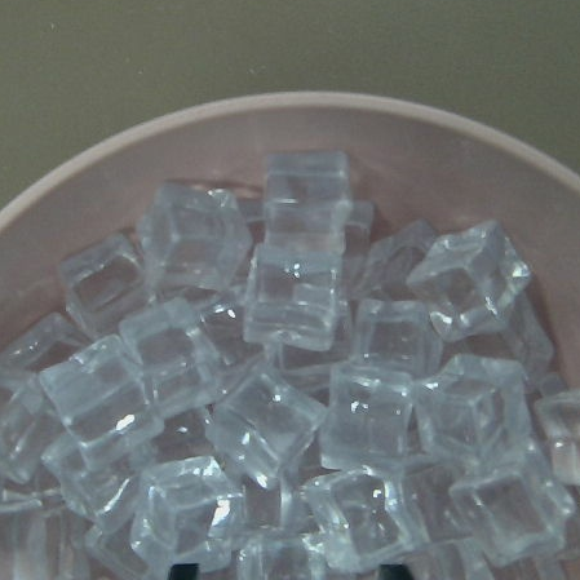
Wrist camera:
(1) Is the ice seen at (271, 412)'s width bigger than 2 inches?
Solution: no
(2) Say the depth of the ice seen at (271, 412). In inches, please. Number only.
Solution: 6.5
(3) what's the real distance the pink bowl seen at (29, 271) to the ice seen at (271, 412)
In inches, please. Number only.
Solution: 3.0
